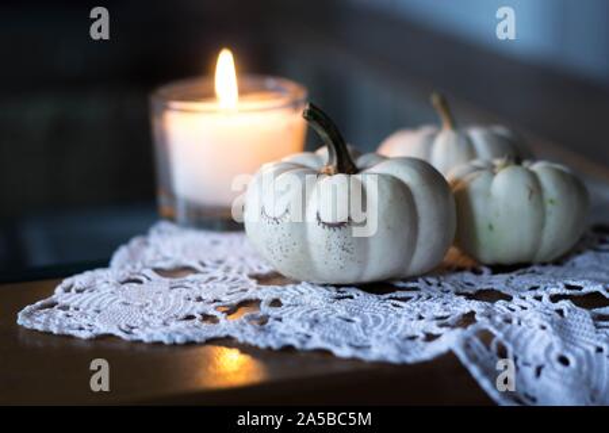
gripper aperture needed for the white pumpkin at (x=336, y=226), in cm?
8.4

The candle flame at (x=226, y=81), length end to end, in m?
0.029

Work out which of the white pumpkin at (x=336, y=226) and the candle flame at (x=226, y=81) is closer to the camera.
white pumpkin

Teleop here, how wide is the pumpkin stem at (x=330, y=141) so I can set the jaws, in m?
0.008

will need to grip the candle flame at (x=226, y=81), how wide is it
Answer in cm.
1.0

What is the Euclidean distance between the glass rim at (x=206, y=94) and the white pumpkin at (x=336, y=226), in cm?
19.3

